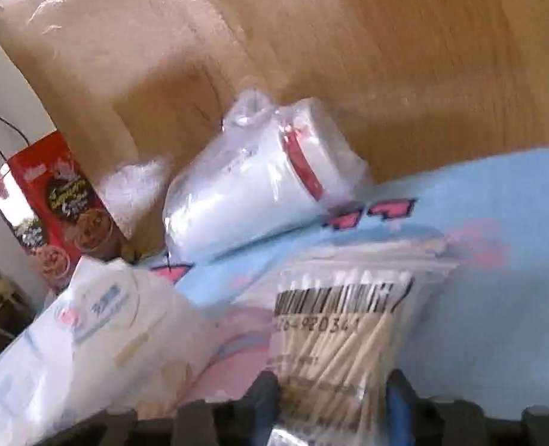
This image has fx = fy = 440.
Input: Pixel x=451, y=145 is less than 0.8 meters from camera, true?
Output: yes
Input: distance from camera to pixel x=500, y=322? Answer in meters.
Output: 0.163 meters
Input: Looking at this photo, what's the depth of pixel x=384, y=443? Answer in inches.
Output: 4.3 inches
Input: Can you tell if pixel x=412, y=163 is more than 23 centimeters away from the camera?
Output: yes
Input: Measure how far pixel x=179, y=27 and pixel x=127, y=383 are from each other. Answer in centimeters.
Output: 37.6 centimeters
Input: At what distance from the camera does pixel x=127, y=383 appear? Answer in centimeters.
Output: 22.1 centimeters
